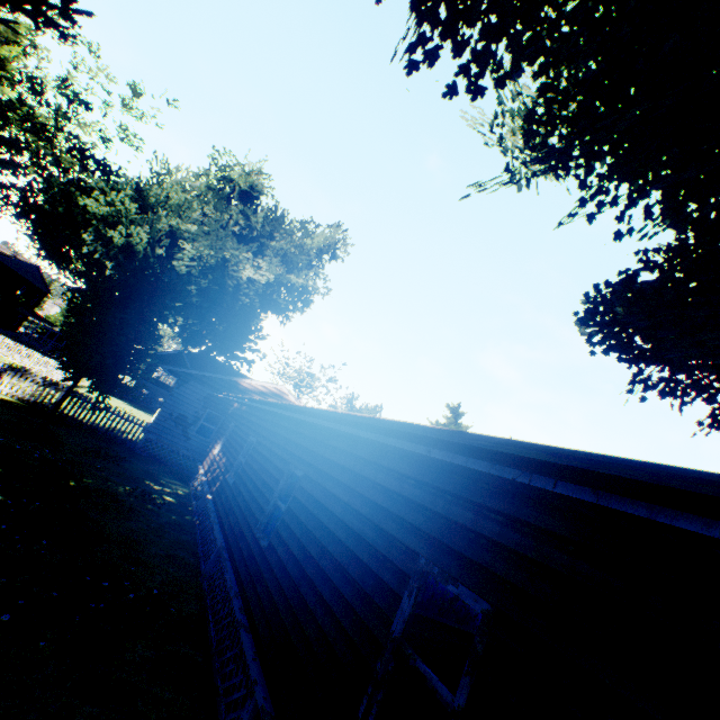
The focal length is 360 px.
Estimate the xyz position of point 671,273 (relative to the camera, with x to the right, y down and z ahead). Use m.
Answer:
(15.49, -4.28, 17.92)

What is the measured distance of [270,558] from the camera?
6.62m

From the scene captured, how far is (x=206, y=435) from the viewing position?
29.4 meters

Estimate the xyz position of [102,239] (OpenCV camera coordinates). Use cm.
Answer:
(-2285, -1075, 3200)

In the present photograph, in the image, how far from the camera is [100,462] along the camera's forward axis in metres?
14.2

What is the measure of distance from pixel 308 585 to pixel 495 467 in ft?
14.1

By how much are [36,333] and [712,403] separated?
260 feet

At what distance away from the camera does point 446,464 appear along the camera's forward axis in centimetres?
268

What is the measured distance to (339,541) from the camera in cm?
519

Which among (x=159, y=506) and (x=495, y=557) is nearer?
(x=495, y=557)

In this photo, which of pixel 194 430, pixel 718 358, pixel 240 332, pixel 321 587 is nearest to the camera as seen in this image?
pixel 321 587

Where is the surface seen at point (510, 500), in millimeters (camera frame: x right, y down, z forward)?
(1406, 1311, 3369)

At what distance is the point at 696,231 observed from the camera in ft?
47.2

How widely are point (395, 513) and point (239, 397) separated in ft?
25.6

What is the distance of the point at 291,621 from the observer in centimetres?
508

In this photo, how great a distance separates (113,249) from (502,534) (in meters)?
35.9

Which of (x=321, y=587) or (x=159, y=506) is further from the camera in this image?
(x=159, y=506)

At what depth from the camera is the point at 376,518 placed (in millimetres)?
4801

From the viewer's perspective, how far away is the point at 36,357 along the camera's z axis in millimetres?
28016

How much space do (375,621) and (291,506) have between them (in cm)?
351

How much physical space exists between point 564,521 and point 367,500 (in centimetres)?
285

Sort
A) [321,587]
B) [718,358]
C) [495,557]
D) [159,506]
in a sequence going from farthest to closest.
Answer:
[159,506] > [718,358] > [321,587] > [495,557]

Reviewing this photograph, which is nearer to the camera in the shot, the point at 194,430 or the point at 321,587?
the point at 321,587
